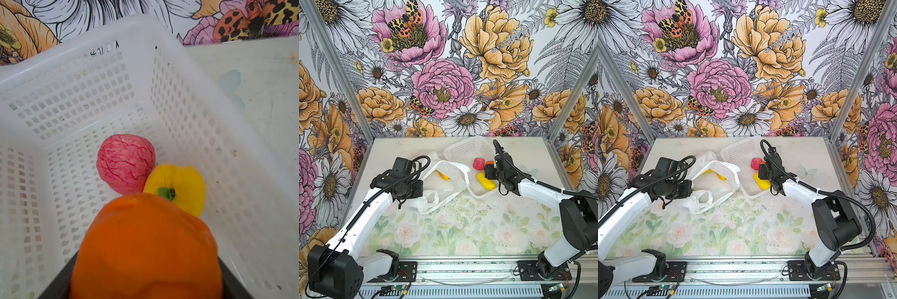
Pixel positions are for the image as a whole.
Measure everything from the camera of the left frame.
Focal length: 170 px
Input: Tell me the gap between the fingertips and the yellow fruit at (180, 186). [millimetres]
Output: 73
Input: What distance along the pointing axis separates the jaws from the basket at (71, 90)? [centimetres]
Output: 20.3
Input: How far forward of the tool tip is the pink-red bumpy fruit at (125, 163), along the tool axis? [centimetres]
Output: 9.5
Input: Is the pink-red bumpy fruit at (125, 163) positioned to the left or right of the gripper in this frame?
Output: left
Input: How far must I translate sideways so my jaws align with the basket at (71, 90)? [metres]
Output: left 0.107
